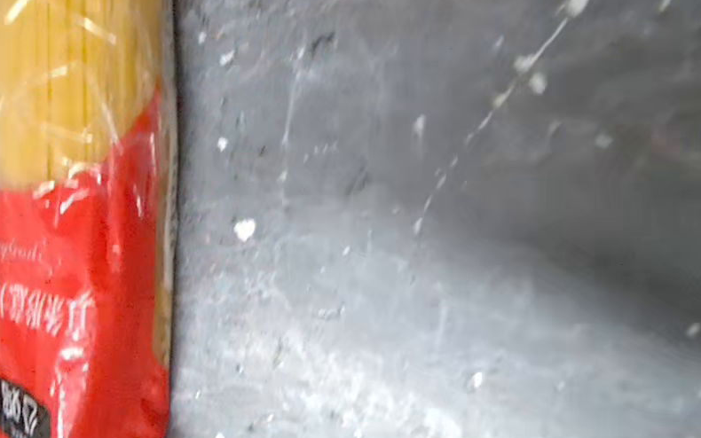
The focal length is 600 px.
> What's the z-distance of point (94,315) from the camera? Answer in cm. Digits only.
18.0
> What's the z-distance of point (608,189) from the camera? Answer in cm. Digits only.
15.6
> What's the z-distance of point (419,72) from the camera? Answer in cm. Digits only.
17.0
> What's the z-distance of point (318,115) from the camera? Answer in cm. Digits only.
18.1
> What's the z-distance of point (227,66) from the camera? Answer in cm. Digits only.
19.1
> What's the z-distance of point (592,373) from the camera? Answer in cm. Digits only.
16.1
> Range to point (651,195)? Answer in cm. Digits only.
15.3
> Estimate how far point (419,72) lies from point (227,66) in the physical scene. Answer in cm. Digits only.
6.3
